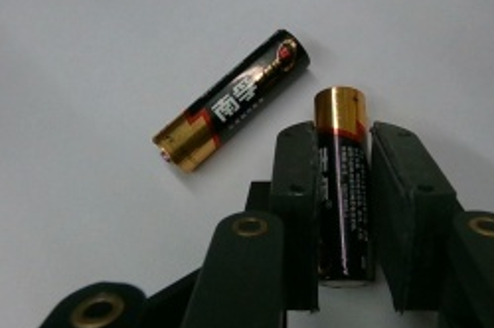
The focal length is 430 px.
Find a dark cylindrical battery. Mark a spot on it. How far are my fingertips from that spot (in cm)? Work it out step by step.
Where the fingertips would meet: pixel (341, 157), depth ≈ 11.2 cm
Dark cylindrical battery: pixel (344, 259), depth ≈ 8.2 cm
Forward = object depth - fingertip depth = 8.2 - 11.2 = -3.0 cm
Right of the fingertips ≈ -0.2 cm
Down from the fingertips ≈ 1.8 cm
Distance = √(forward² + right² + down²) = √((-3.0)² + (-0.2)² + 1.8²) = 3.5 cm
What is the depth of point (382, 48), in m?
0.129
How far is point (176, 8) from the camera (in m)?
0.155
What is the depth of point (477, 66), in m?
0.120
